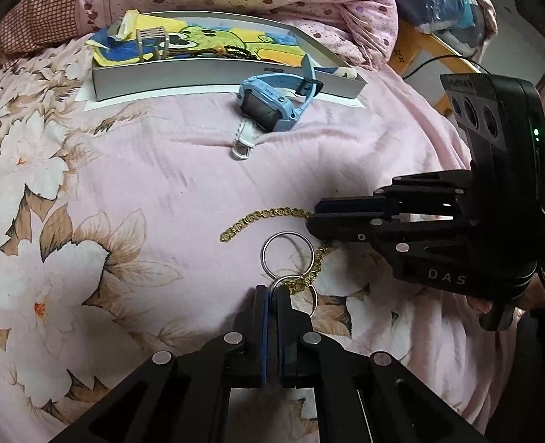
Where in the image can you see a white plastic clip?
[243, 139]

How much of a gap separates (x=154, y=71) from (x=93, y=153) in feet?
0.319

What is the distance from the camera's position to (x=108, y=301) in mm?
80

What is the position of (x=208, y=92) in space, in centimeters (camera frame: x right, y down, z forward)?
(-6.1, -12.5, 19.0)

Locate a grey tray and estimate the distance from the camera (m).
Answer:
[208,77], 0.186 m

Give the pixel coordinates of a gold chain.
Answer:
(263,215)

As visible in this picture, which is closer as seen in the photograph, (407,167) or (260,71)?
(260,71)

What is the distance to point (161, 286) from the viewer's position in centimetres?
9.4

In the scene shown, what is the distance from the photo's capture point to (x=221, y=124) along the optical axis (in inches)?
6.70

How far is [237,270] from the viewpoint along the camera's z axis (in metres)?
0.114

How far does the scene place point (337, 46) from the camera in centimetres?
39.3

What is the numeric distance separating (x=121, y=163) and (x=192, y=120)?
0.222ft

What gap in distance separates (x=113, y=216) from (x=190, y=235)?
4.6 centimetres

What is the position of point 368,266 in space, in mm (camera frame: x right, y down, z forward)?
(65, 29, 144)

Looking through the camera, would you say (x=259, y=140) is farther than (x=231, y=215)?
Yes

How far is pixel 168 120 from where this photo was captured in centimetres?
15.2

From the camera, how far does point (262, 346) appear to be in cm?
7.1

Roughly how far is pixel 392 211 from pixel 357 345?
3.46 inches

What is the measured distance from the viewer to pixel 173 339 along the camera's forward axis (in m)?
0.084

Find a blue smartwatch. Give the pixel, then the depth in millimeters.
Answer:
(273,98), 159 millimeters
